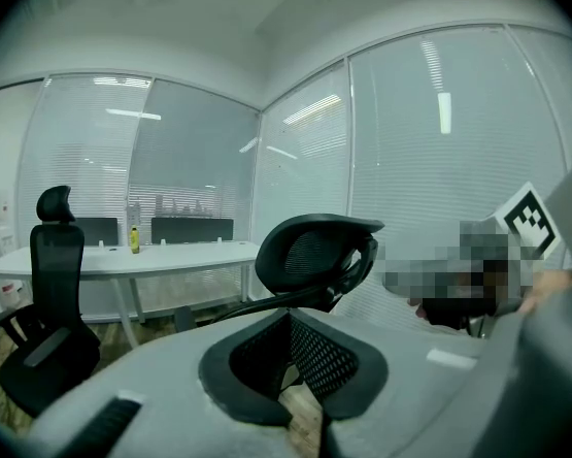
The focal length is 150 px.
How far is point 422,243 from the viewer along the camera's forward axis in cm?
62.1

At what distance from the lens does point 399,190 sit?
0.71 metres

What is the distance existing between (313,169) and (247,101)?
135.5cm

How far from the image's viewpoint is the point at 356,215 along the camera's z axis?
89.6cm

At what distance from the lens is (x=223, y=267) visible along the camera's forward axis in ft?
3.50

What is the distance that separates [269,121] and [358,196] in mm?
1408

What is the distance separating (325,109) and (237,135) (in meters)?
1.02

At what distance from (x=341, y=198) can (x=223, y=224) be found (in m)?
1.22

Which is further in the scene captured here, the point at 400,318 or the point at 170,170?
the point at 170,170

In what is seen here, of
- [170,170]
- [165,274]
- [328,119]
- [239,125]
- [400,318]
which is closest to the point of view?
[400,318]

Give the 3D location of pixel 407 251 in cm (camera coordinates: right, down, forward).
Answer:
(62.2, 11.0, 67.2)

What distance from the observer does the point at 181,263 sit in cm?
89.4

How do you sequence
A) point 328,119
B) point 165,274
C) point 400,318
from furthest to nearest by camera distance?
point 328,119 → point 165,274 → point 400,318

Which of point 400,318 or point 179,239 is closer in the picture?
point 400,318

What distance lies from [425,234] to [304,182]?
88.7cm

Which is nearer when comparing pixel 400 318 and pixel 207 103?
pixel 400 318

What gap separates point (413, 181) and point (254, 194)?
1.53 meters

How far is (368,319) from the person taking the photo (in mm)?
792

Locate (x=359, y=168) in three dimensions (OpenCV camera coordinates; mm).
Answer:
(449, -374, 875)

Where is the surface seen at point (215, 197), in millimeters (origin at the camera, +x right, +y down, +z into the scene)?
(-730, -331, 1534)

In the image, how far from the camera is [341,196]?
0.96 metres

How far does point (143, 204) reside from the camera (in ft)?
3.58

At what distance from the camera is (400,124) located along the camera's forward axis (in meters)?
0.67
